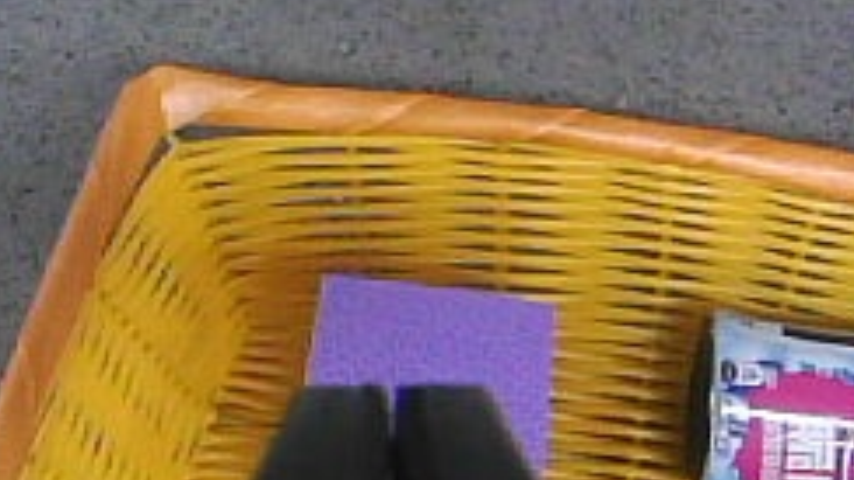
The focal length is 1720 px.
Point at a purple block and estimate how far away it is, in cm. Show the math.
Pixel: (386, 334)
Endpoints: (311, 349), (550, 387)
Apparent size = √((550 − 311)² + (387 − 349)²) = 242 px
Physical size ≈ 5.9 cm
Distance = focal length × physical size ÷ apparent size = 1720 × 5.9 ÷ 242 = 41.9 cm
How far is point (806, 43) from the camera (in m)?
0.554
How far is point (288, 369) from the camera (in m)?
0.487
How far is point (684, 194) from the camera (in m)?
0.465
